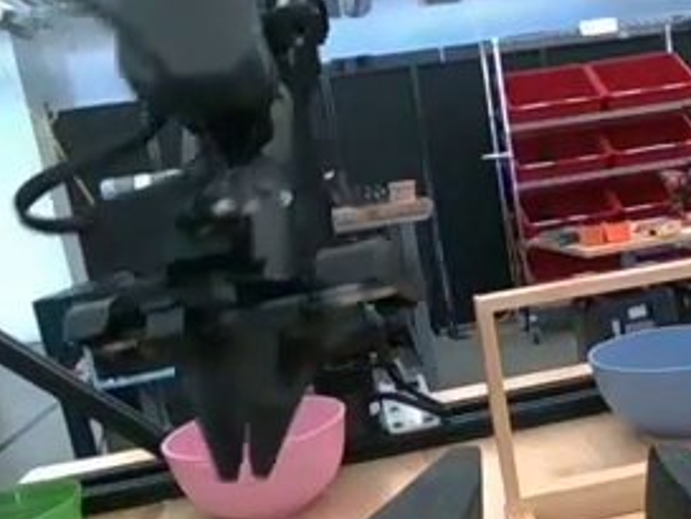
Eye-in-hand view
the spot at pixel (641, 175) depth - 147 inches
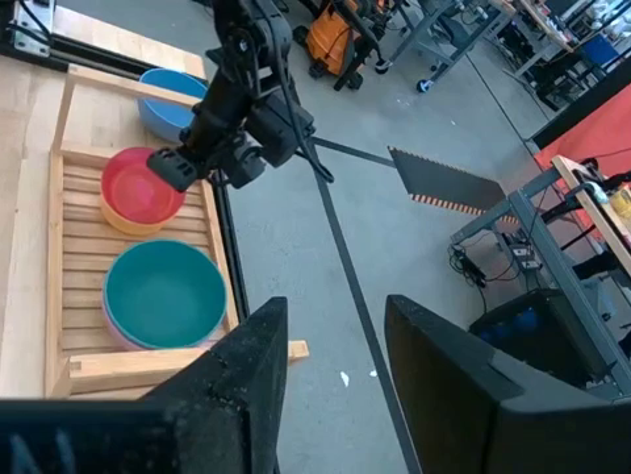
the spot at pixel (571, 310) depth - 87 inches
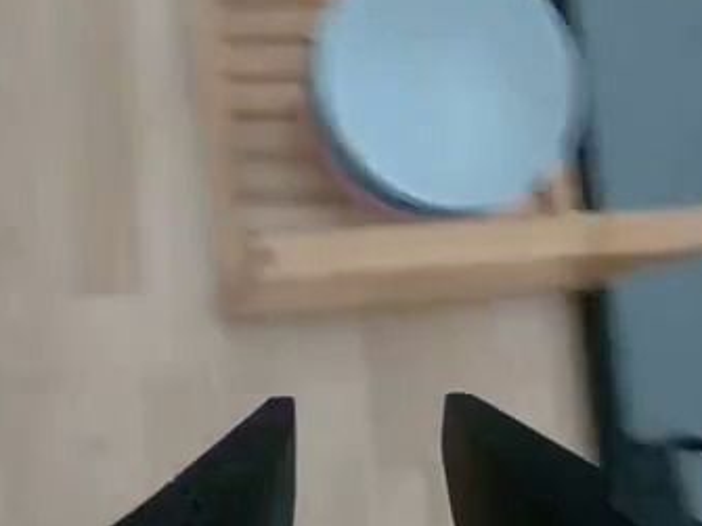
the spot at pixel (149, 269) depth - 17 inches
